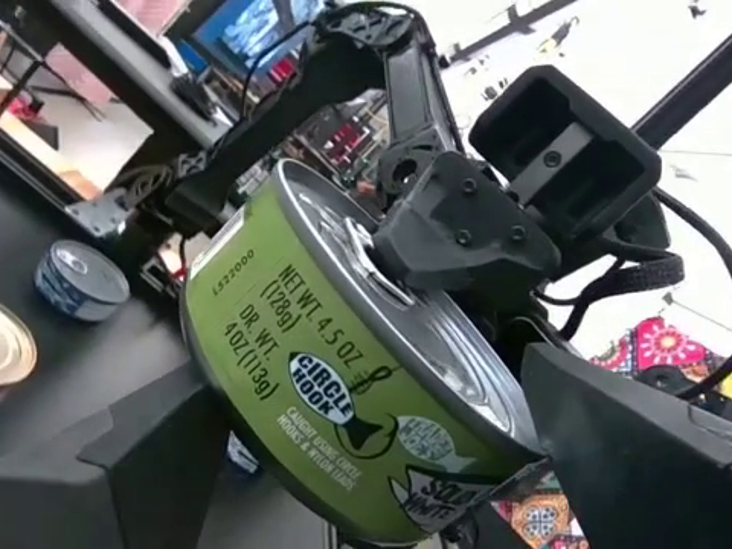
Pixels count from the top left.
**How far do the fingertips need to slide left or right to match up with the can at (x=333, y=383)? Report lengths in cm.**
Approximately 1.1cm to the left.

